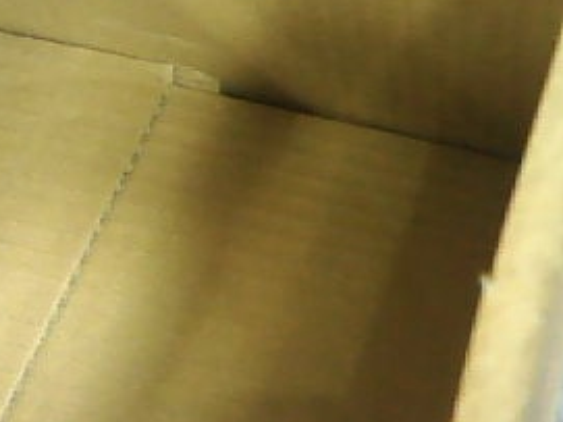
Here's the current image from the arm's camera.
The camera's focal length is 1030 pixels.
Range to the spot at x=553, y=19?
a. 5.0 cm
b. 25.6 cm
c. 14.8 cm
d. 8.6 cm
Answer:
b.
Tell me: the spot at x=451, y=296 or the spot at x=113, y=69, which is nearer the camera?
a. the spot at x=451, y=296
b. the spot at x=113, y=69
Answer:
a.
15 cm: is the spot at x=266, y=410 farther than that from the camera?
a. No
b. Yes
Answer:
b.
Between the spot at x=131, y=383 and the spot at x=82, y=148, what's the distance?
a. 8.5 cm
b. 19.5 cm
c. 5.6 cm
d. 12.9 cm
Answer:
a.
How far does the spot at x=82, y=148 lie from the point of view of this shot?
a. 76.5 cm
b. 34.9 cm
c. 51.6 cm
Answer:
b.
